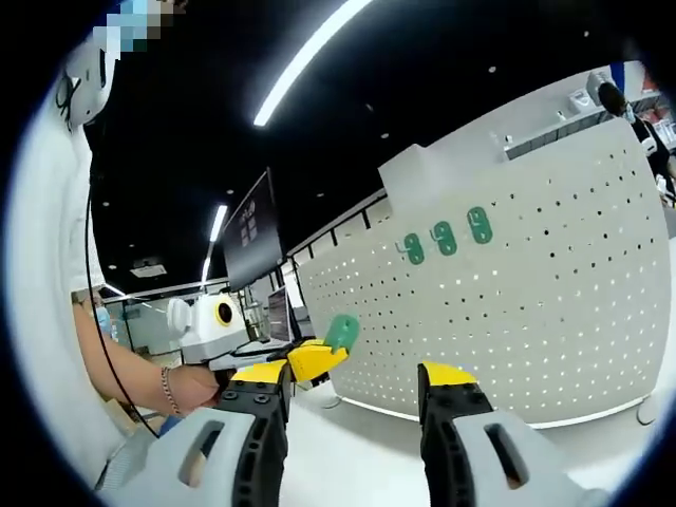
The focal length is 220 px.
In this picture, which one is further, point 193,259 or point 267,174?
point 193,259

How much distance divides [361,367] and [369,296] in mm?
167

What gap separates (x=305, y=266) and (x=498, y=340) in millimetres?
436

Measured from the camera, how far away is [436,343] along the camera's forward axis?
0.299m

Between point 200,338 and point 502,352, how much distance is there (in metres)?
0.348

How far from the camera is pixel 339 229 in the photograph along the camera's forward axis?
15.664 ft

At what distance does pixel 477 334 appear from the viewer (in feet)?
0.820

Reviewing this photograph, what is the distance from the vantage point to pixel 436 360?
30.1 cm

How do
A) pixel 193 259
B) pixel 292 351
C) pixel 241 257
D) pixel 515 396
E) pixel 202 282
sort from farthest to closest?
pixel 202 282 > pixel 193 259 > pixel 241 257 > pixel 515 396 > pixel 292 351

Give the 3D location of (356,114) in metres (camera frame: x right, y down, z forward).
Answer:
(0.070, -1.691, 2.208)

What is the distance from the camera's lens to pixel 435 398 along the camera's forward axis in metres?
0.071

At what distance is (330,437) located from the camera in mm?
345

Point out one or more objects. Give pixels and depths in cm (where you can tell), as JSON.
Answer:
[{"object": "dark monitor", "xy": [254, 227], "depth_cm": 81.8}, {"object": "green hook", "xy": [341, 333], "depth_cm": 18.3}, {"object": "bracelet", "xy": [169, 395]}, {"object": "pegboard", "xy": [528, 306], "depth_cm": 19.7}]

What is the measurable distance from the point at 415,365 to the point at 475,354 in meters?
0.112

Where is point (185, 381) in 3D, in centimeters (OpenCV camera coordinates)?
(-17.3, 12.8, 15.9)

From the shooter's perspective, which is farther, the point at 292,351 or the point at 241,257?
the point at 241,257

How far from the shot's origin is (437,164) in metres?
2.602

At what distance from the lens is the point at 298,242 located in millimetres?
5271
